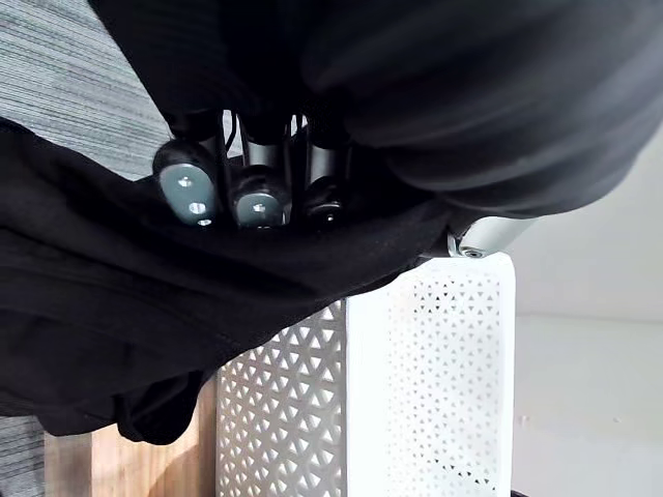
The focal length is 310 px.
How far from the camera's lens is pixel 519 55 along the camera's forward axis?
1.68 inches

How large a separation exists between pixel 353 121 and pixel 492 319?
1.107 ft

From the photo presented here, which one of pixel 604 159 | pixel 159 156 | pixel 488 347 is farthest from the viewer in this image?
pixel 488 347

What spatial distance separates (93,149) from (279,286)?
0.666 meters

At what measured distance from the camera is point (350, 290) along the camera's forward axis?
0.319ft

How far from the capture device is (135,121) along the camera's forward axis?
610mm

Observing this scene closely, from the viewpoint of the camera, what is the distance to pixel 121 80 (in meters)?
0.598

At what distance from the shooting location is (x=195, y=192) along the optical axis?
0.080 metres

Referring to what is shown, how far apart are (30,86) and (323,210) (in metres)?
0.700

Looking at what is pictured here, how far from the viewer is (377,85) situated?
0.056 meters

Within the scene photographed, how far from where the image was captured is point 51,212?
0.253ft

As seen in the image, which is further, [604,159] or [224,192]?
[224,192]

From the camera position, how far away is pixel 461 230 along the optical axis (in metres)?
0.090

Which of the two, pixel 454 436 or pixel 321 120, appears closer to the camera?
pixel 321 120

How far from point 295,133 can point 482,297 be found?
0.323 m

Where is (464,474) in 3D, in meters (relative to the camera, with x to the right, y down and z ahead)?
(0.144, 0.249, 0.362)

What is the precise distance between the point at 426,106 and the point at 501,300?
0.335 m

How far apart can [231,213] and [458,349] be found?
345mm

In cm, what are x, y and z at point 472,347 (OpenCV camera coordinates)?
(15.1, 10.1, 35.5)

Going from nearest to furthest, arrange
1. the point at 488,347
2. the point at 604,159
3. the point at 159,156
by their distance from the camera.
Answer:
the point at 604,159 → the point at 159,156 → the point at 488,347

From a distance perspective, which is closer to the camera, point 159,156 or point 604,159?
point 604,159

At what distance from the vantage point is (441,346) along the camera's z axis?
1.227ft

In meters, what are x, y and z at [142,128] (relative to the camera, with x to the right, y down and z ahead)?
(-0.388, -0.254, 0.619)
